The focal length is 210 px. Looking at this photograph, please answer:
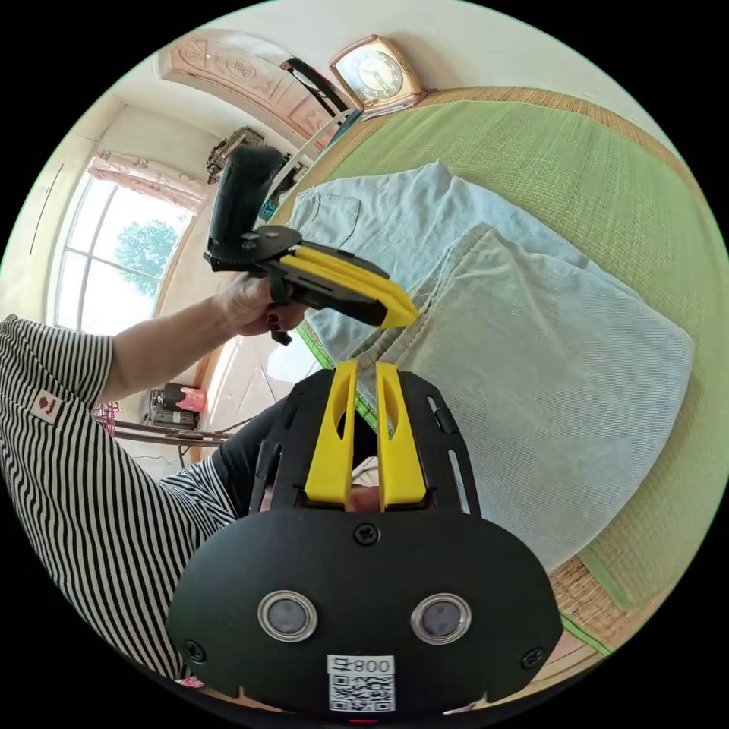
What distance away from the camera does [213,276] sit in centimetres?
221.9

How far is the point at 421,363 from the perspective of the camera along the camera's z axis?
0.204 m

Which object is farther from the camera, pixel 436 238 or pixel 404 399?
pixel 436 238

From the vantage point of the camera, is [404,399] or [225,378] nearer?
[404,399]

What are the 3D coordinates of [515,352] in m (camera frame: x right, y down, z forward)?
(0.128, -0.016, 0.157)

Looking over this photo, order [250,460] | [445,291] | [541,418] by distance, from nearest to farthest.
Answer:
[541,418] → [445,291] → [250,460]

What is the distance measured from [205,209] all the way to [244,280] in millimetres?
3002

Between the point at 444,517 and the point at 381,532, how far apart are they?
18mm

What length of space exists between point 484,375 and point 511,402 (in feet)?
0.109

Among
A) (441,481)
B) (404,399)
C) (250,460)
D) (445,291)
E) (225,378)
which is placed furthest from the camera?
(225,378)

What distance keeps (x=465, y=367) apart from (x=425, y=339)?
48 millimetres

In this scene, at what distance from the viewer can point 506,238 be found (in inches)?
6.82

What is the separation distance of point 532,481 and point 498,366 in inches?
4.05

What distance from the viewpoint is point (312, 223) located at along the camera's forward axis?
401mm

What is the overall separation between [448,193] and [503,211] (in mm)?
89

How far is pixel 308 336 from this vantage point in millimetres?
325

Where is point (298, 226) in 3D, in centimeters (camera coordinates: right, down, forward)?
(-16.5, -34.7, 42.9)

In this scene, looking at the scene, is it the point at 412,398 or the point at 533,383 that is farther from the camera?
the point at 533,383

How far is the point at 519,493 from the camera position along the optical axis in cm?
13.1

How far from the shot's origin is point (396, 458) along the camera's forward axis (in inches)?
2.75

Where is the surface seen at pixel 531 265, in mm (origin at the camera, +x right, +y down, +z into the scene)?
(159, -102, 154)

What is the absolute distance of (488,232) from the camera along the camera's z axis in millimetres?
182

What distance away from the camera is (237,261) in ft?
0.417
